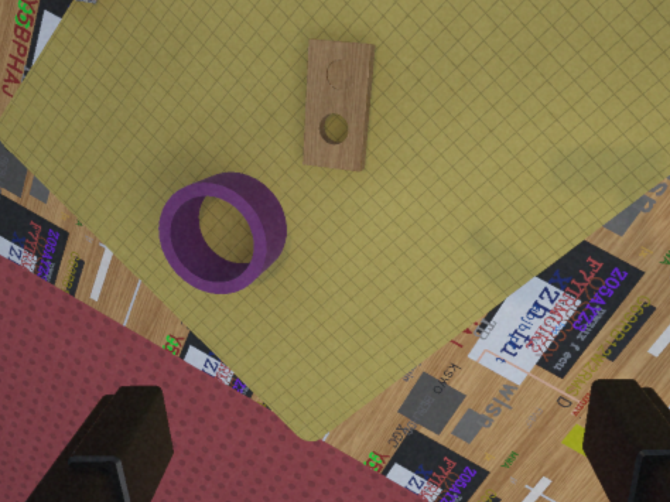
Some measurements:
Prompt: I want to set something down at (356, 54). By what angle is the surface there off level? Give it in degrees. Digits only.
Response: 1

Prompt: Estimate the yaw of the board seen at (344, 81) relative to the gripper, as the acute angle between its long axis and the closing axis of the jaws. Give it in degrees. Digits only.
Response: 84

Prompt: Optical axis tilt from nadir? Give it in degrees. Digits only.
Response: 25

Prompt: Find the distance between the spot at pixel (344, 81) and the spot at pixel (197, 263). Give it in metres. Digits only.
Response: 0.205

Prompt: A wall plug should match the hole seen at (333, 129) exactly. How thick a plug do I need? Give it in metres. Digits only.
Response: 0.025

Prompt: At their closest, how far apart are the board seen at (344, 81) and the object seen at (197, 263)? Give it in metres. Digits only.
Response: 0.045

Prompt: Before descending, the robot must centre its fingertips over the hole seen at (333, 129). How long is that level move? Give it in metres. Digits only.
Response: 0.102

